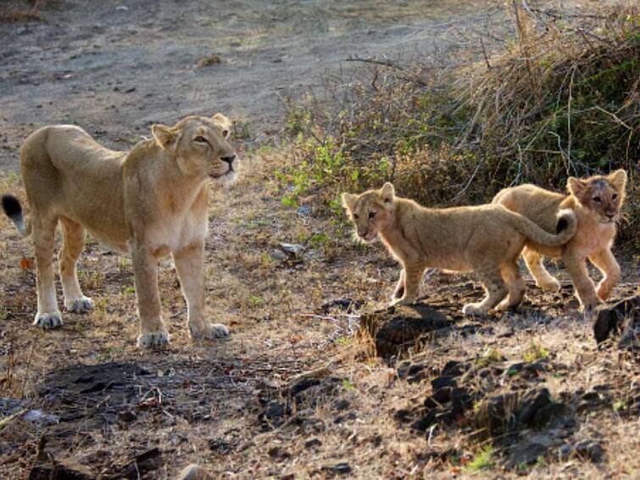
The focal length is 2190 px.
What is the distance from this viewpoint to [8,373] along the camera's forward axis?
1549cm

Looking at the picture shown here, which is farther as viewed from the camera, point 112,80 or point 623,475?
point 112,80

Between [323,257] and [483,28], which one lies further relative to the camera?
[483,28]

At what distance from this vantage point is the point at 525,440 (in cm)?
1107

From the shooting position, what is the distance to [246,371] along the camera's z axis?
15.3m

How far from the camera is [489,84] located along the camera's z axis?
862 inches

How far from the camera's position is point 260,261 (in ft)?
67.9

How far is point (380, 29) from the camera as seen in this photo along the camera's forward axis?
41.4 metres

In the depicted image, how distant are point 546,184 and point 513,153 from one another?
570 mm

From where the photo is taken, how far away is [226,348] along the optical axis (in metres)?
16.4

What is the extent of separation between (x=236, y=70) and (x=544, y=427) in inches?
1098

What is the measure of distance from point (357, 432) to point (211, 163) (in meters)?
4.29

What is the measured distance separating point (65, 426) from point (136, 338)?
11.2 feet

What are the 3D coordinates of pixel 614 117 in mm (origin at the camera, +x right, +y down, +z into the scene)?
(2678, -1115, 19969)

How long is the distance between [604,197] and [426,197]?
23.5 feet

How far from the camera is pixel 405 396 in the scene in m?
12.8

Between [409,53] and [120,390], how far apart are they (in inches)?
792

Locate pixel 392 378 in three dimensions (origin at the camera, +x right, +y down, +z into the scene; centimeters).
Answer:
(44, 85, 1345)

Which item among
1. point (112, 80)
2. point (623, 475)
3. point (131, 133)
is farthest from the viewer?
point (112, 80)

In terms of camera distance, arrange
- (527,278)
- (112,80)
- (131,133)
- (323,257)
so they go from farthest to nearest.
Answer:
(112,80) → (131,133) → (323,257) → (527,278)

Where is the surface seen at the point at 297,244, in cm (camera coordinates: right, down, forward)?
(-22, 5, 2148)

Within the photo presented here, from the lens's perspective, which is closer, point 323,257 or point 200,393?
point 200,393

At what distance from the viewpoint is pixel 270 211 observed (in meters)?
23.5
